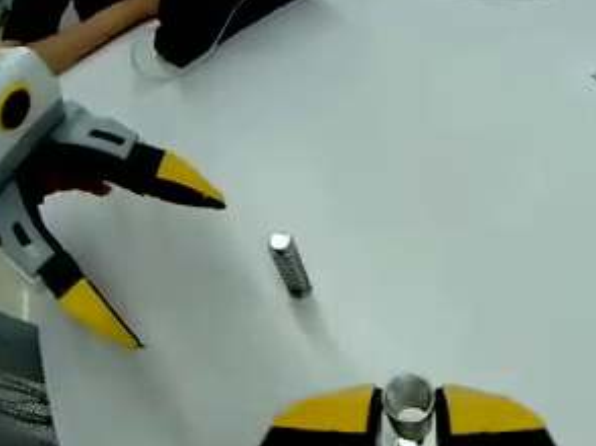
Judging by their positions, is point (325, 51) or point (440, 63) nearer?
point (440, 63)

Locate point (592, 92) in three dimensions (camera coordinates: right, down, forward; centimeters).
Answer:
(29.5, -13.3, 34.3)

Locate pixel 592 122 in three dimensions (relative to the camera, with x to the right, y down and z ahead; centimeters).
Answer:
(27.1, -9.2, 32.0)

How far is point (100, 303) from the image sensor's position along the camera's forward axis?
210 millimetres

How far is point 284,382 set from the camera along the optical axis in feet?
0.805

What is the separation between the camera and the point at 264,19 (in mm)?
513

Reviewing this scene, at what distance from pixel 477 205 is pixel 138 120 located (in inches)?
13.58

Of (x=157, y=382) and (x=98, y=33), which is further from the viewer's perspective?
(x=98, y=33)

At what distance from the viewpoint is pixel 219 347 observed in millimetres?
266

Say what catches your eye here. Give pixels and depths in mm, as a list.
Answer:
- spring [408,398]: 120 mm

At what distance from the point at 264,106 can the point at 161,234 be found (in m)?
0.158

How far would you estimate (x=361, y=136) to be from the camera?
1.157 feet

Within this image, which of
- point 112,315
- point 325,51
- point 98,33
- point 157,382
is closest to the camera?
point 112,315

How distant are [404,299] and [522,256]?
0.287ft

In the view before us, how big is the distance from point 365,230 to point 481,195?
0.092 meters

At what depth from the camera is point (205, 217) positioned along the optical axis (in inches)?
13.01

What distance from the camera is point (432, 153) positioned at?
32.9 cm

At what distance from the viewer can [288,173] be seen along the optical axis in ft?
1.122
